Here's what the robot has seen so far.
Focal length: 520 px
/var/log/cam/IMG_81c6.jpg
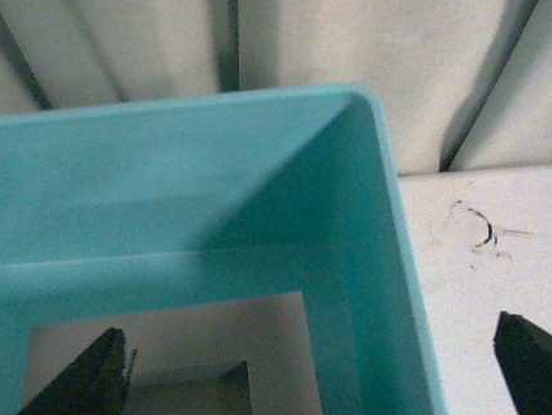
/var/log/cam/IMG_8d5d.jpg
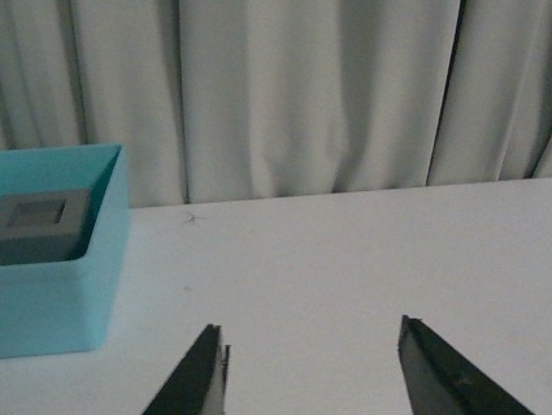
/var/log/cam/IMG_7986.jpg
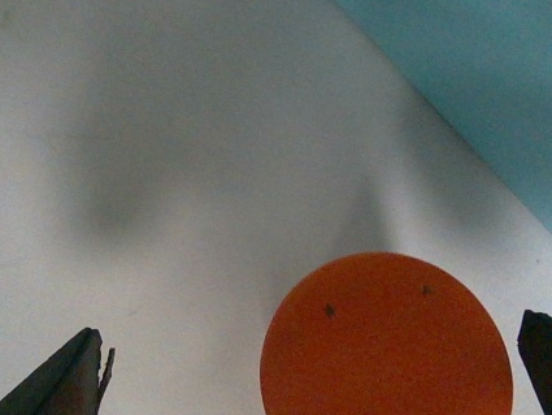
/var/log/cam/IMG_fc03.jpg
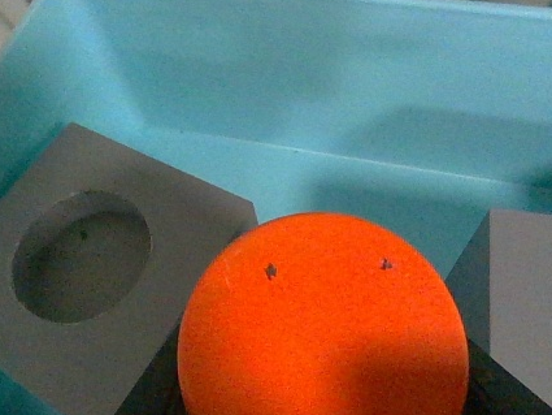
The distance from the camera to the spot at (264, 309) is 7.8 cm.
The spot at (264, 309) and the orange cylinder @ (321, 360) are 1.1 cm apart.
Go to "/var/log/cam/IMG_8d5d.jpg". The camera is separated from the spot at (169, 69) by 59.7 cm.
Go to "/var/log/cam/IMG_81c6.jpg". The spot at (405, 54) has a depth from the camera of 21.9 cm.
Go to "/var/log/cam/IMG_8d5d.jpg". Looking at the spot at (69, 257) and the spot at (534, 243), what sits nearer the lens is the spot at (69, 257).
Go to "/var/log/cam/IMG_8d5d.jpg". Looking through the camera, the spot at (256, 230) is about 62.9 cm away.
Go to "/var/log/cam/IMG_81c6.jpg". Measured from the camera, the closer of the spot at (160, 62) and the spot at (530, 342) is the spot at (530, 342).
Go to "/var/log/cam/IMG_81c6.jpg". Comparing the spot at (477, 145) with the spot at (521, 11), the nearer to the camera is the spot at (521, 11).
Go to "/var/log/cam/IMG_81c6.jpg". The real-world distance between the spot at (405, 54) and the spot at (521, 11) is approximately 4.8 cm.
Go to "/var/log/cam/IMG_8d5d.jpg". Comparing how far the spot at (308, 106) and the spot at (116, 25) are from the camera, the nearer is the spot at (116, 25).
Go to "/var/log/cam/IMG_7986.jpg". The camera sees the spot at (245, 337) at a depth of 17.2 cm.
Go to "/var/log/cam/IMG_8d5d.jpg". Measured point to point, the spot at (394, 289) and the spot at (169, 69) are 35.1 cm apart.
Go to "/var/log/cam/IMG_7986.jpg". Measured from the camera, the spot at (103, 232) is 18.4 cm away.
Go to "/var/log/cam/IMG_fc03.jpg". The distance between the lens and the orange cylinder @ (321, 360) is 7.6 cm.
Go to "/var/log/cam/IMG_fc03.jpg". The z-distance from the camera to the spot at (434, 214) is 27.3 cm.
